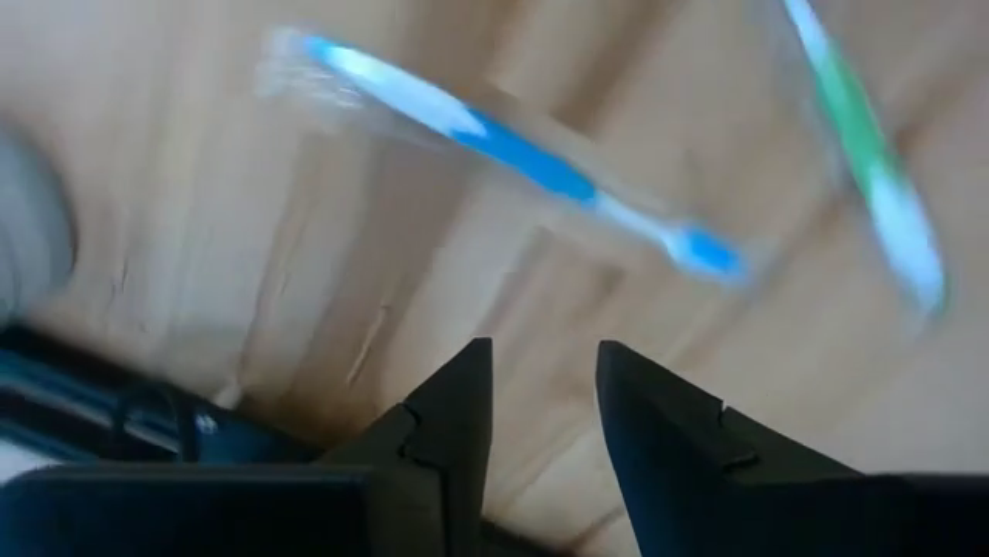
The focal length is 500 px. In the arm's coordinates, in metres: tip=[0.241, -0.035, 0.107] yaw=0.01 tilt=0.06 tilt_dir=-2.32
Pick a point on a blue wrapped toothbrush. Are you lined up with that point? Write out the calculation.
Blue wrapped toothbrush: at (510, 147)
Going straight down, the gripper lands at: (534, 231)
Offset right in the picture ≈ -0.010 m
Offset up in the picture ≈ 0.034 m
Picture right, in the arm's axes = (cos(yaw), sin(yaw)) = (cos(0.01), sin(0.01)) = (1.000, 0.010)
Picture up, in the arm's axes = (-sin(yaw), cos(yaw)) = (-0.010, 1.000)
Move = offset right × picture right + offset up × picture up = -0.010 × (1.000, 0.010) + 0.034 × (-0.010, 1.000) = (-0.010, 0.034) m
New position = tip + move = (0.241, -0.035) + (-0.010, 0.034) = (0.231, -0.001) m
Length of the move = √((-0.010)² + 0.034²) = 0.035 m
Lined up (within 0.02 m)? 0.035 ≥ 0.02, so no
